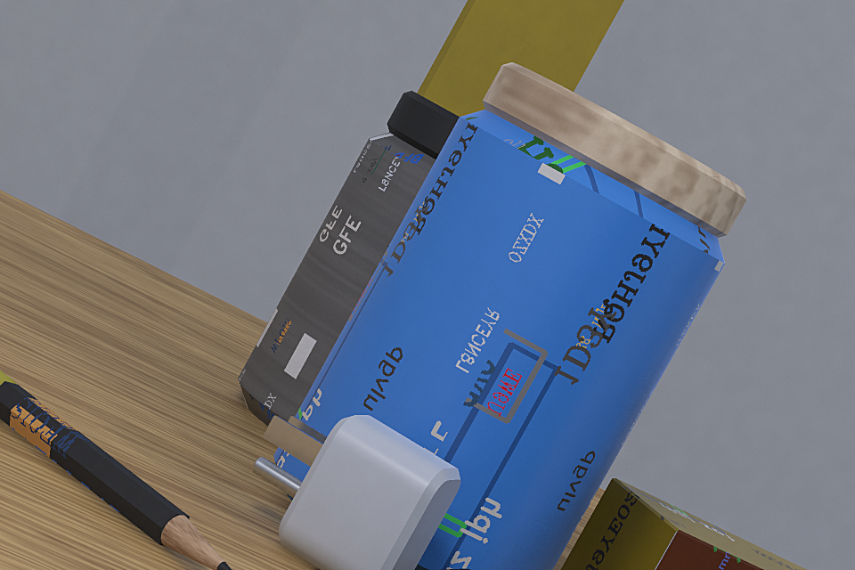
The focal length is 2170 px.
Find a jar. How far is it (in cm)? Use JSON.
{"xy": [528, 313], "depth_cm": 56.0}
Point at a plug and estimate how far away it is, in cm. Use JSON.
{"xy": [358, 493], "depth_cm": 52.2}
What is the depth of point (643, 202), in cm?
56.3
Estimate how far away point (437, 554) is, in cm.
56.6
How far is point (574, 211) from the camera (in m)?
0.558
